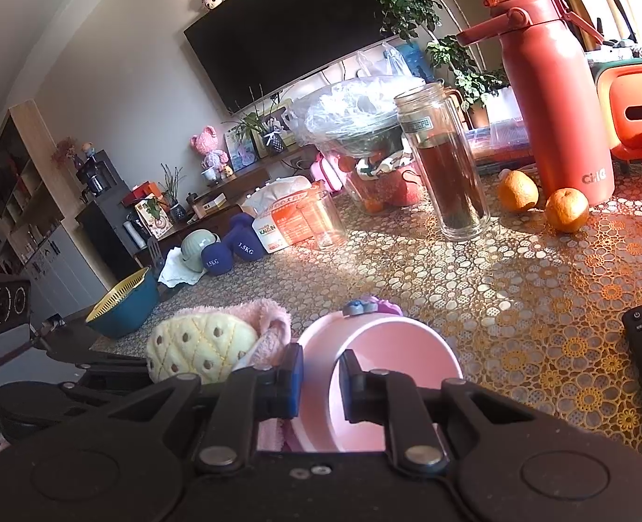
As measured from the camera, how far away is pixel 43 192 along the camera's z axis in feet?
8.627

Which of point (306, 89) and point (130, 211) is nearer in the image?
point (306, 89)

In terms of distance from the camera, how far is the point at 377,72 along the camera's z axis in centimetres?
163.7

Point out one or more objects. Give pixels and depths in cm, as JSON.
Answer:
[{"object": "pink cup", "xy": [415, 352], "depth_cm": 16.8}]

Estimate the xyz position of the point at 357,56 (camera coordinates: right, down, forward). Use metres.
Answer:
(0.195, -1.116, 1.665)

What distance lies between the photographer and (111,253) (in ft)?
8.647

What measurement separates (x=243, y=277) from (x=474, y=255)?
40.0 cm

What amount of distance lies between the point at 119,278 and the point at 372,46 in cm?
275.5

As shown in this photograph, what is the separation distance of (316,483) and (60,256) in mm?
3955

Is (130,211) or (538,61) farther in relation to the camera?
(130,211)

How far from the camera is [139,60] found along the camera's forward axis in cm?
199.1

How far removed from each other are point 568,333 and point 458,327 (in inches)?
3.87

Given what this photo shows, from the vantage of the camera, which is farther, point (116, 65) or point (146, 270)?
point (116, 65)

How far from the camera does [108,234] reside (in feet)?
8.228

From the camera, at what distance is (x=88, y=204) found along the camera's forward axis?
260.5 centimetres

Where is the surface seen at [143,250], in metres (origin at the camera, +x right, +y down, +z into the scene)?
(-1.405, -0.093, 2.524)

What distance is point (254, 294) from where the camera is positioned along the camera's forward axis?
53.4cm

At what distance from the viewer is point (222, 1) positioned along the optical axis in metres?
1.627
